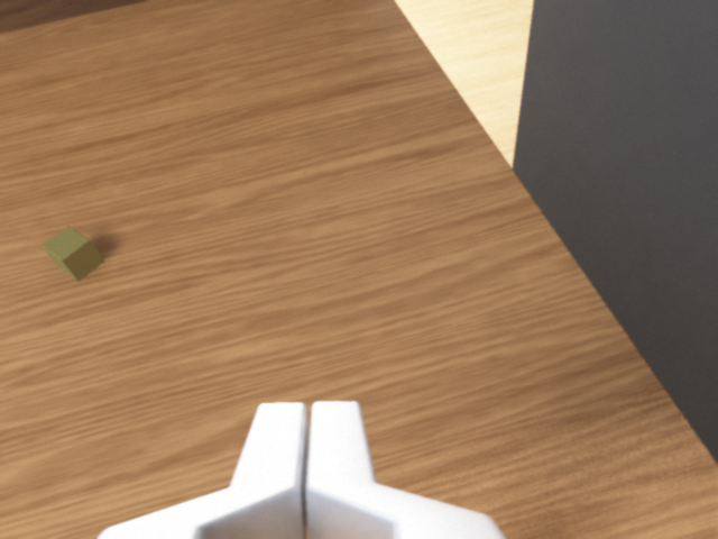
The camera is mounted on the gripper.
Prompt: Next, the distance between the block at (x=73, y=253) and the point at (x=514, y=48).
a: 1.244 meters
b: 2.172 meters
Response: b

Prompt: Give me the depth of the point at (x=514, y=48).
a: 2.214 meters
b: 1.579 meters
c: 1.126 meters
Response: a

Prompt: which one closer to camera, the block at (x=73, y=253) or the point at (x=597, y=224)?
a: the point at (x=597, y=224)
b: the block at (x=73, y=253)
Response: b

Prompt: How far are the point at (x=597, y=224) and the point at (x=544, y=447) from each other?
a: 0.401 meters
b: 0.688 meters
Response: b

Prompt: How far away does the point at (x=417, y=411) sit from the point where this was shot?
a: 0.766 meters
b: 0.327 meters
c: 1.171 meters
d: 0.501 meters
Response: b

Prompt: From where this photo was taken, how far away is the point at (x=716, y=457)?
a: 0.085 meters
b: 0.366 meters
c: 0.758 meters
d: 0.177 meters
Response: c

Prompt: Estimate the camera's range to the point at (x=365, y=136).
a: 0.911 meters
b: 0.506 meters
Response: b

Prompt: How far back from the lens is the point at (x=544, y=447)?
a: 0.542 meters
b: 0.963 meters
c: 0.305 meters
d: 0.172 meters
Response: c

